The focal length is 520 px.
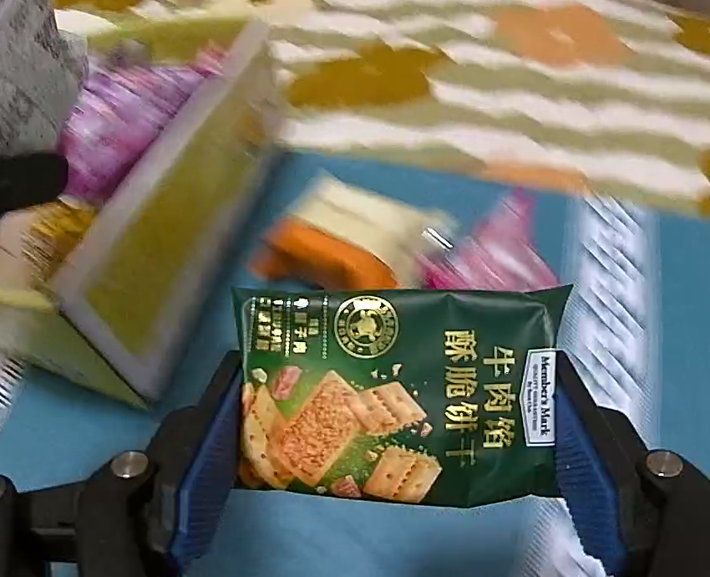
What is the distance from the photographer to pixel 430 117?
0.759 metres

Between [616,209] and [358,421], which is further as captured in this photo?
[616,209]

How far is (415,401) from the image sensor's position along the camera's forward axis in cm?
10.6

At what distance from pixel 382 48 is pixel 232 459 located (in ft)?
3.027

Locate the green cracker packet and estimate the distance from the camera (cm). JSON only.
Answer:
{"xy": [399, 397], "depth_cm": 10.6}

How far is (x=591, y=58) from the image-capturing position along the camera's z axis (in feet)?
2.697

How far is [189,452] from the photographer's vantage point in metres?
0.086

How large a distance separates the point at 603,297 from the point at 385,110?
0.537 m

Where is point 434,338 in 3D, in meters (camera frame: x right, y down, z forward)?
(0.017, 0.011, 0.109)

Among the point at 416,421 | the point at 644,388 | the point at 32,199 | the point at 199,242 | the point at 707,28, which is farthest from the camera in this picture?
the point at 707,28

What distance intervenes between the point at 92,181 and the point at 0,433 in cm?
23.0

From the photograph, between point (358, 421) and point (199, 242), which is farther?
point (199, 242)

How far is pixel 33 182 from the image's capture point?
164mm

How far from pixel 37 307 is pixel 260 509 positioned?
170 mm

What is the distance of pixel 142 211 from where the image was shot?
10.96 inches

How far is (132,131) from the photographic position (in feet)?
0.917

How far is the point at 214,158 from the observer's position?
0.345 metres

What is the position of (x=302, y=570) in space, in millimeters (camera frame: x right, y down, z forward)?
(-32, 162, 262)
